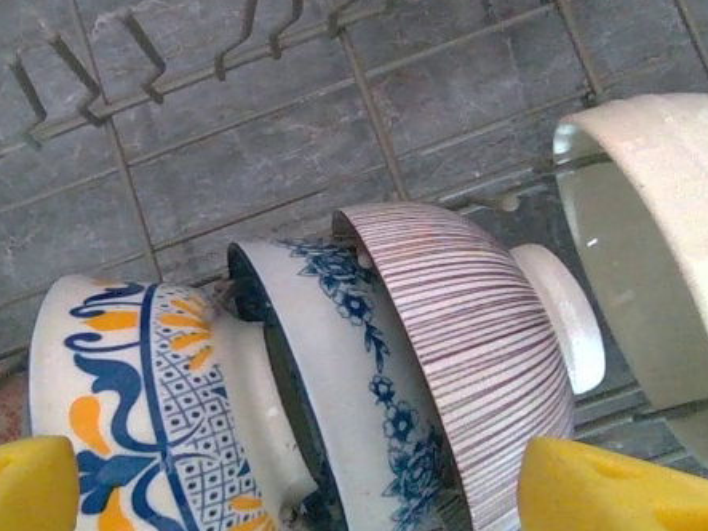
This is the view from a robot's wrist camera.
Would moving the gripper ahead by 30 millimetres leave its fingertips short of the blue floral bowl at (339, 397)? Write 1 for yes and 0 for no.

1

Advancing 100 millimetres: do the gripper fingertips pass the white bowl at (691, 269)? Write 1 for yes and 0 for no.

1

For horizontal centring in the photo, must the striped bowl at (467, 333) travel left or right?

left

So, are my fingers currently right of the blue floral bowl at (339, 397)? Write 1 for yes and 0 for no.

0

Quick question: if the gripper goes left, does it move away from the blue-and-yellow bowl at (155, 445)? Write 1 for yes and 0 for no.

0

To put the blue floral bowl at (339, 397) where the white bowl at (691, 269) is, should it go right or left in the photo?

right

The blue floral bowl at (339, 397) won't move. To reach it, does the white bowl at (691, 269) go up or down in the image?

down

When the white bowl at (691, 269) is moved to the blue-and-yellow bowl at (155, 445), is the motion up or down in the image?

down

